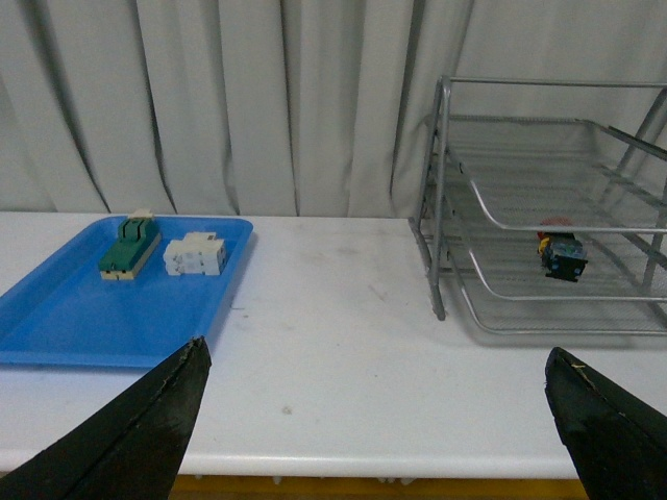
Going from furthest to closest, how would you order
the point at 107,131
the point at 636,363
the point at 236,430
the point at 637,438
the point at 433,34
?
the point at 107,131
the point at 433,34
the point at 636,363
the point at 236,430
the point at 637,438

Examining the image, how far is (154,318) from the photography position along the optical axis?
513 mm

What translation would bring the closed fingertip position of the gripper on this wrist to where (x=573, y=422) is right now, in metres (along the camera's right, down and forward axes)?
(0.042, 0.014, -0.014)

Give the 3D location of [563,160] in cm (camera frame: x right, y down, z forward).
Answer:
(37.3, -15.4, 66.9)

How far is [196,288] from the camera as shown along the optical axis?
56.6 centimetres

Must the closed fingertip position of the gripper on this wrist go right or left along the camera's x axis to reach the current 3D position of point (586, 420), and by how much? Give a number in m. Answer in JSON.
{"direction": "right", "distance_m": 0.042}

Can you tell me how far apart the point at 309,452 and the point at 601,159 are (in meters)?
0.597

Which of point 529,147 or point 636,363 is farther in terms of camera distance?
point 529,147

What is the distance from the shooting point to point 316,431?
1.248ft

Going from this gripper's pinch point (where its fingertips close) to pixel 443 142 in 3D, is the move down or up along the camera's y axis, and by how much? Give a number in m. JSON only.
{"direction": "up", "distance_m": 0.150}

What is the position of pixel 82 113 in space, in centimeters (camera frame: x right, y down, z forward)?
(-38.8, -22.2, 63.8)

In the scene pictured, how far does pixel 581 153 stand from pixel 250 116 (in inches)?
20.62

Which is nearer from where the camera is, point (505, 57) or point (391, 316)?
point (391, 316)

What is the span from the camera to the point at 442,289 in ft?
1.884

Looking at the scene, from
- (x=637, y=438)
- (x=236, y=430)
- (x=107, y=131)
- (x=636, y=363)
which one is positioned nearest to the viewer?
(x=637, y=438)

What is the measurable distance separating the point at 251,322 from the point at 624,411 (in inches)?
18.27

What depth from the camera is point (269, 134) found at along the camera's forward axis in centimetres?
65.6

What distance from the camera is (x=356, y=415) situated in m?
0.397

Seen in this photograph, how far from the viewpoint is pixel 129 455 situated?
6.9 centimetres

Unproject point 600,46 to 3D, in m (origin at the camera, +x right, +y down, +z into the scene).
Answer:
(0.378, -0.297, 0.582)

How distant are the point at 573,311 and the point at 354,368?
0.992 ft

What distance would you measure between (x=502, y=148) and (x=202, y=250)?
1.598 ft

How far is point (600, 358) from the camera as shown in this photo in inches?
18.33

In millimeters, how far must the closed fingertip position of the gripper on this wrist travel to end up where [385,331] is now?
407

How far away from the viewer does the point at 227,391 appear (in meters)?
0.419

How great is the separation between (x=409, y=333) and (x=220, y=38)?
0.481 metres
